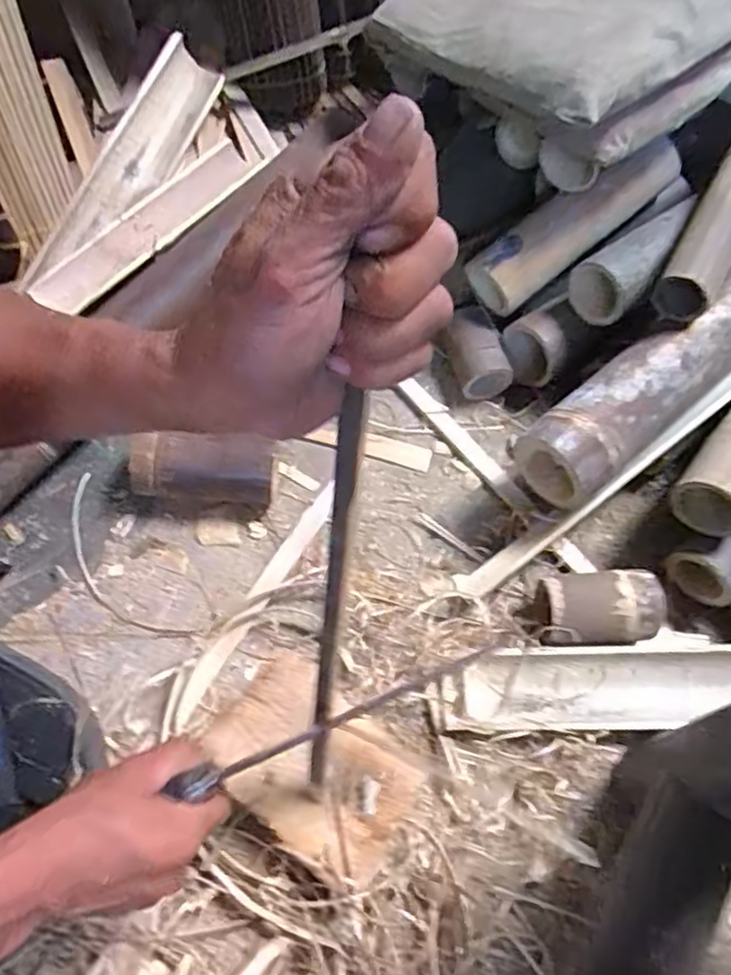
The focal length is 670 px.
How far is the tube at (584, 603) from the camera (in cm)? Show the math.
Edge pixels: (520, 611), (666, 608)
True size: about 13.3 cm
Size in pixels = sqrt((666 - 520)^2 + (611 - 608)^2) = 146 px
Distance from the camera = focal length * true size / size in pixels = 670 * 13.3 / 146 = 61.0 cm
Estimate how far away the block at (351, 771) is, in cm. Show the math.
Edge pixels: (214, 718), (380, 870)
True size: about 18.3 cm
Size in pixels = sqrt((380 - 214)^2 + (870 - 718)^2) = 225 px
Distance from the camera = focal length * true size / size in pixels = 670 * 18.3 / 225 = 54.5 cm
